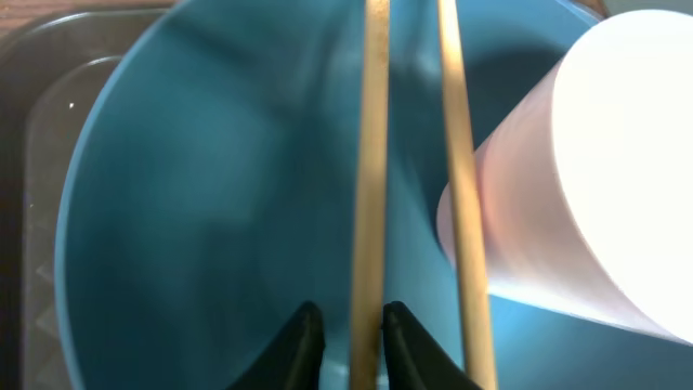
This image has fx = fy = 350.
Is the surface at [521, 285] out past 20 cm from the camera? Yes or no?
No

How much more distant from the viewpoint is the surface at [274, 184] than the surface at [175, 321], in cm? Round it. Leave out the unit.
4

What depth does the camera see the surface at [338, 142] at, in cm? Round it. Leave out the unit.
15

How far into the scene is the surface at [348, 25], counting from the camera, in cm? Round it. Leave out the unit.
14

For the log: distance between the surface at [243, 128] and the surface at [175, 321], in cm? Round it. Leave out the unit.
7

